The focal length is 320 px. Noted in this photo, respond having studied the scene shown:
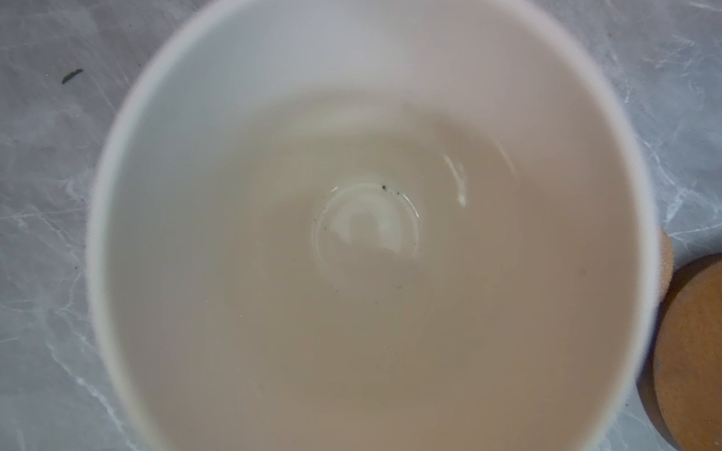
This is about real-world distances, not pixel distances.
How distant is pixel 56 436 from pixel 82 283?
7.5 centimetres

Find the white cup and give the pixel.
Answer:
(362, 253)

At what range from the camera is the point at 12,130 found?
0.169m

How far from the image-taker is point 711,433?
0.156 metres

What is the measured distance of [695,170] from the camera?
0.174 meters

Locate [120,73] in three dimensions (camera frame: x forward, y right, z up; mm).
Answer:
(171, -126, 74)

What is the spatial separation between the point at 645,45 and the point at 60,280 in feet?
1.092

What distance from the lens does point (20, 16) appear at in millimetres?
171

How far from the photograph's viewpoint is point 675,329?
158 millimetres

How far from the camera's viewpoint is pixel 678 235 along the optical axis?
17.2 centimetres

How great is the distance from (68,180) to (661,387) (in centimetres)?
31.8

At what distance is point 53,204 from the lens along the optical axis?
16.7 centimetres

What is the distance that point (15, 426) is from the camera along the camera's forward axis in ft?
0.532

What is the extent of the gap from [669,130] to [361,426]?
0.708 ft

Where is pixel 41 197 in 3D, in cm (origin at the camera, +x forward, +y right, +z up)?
(16.7, -16.6, 1.3)

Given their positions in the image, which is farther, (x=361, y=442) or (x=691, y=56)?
(x=691, y=56)

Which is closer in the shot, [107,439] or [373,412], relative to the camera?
[373,412]
